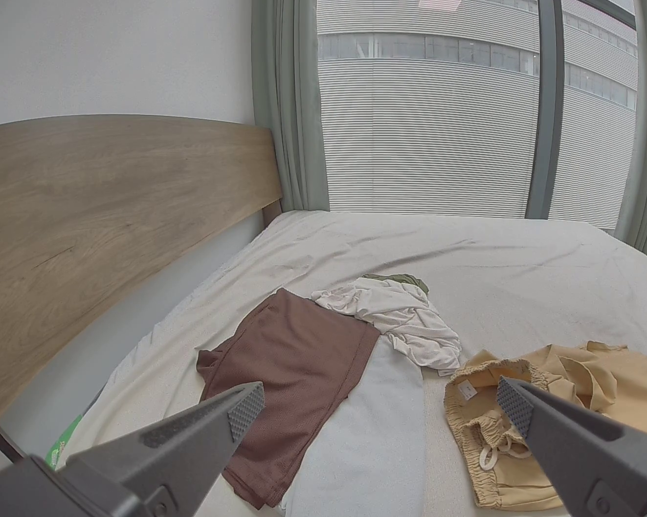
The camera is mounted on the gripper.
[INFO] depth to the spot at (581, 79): 80.8 cm
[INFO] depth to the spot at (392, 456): 25.7 cm
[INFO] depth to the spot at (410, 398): 34.1 cm
